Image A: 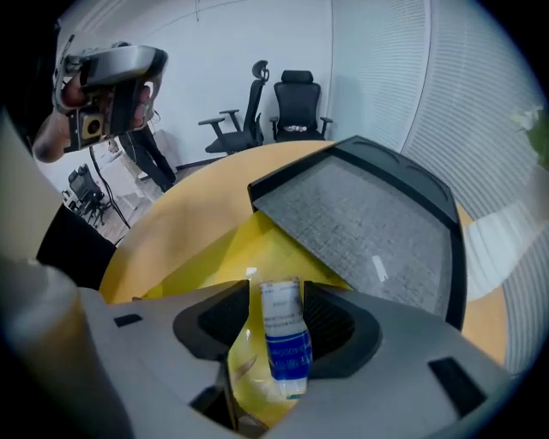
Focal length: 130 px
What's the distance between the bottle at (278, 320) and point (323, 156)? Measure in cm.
~18.6 cm.

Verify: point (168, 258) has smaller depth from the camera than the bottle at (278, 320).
No.

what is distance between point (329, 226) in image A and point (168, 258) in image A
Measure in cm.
~21.6 cm.

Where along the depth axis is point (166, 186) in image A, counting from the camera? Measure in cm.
~126.9 cm.

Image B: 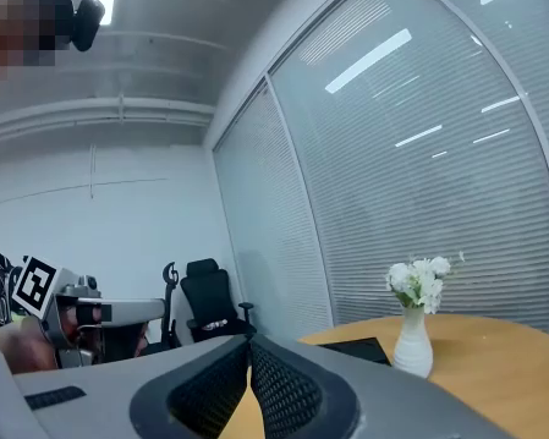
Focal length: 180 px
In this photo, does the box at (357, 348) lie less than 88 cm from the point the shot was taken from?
Yes.

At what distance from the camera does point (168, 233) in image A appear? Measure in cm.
~18.4 cm.

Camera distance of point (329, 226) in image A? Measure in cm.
~10.3 cm.

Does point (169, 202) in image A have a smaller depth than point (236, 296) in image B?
Yes.

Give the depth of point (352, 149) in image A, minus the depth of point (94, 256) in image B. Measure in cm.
-108.6 cm.

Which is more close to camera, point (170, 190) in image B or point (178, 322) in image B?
Point (178, 322) in image B.

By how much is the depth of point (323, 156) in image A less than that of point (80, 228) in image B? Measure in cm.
106.6 cm.

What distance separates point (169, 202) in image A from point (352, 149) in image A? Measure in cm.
~34.9 cm.

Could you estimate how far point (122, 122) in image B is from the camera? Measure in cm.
~142.8 cm.

